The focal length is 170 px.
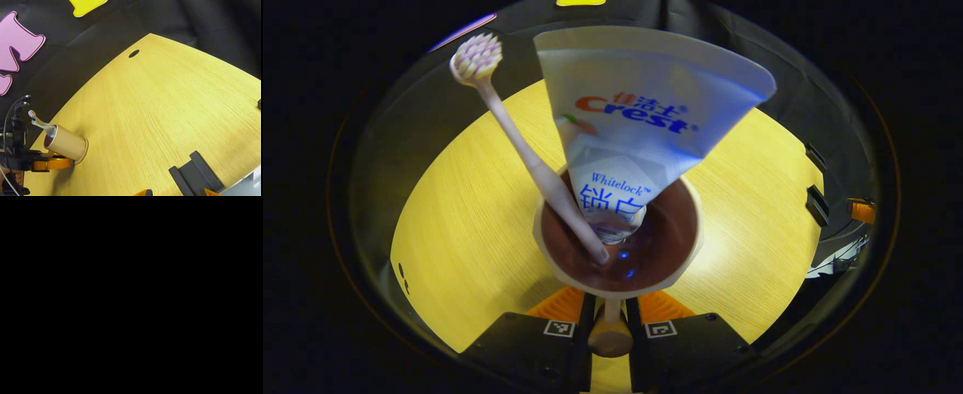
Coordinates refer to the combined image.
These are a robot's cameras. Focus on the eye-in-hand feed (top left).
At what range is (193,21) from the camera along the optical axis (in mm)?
625

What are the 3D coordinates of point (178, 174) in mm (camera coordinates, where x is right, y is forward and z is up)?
(59, 180, -112)

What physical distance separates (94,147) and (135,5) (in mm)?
700

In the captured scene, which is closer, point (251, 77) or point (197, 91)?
point (251, 77)

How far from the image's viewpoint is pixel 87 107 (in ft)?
1.943

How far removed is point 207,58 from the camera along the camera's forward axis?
324mm

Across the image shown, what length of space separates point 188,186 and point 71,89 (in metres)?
0.783

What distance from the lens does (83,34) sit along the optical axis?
68.1 centimetres

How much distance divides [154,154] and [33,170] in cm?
30.9

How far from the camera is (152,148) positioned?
26.4cm

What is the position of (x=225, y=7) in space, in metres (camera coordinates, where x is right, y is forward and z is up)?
(0.312, 0.437, 0.402)

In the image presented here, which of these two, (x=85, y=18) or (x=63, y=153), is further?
(x=85, y=18)

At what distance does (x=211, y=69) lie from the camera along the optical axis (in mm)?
290

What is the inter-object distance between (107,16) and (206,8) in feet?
1.391

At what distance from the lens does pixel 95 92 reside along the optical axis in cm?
64.2

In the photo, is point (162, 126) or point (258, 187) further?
point (258, 187)

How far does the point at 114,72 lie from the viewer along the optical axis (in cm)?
64.2
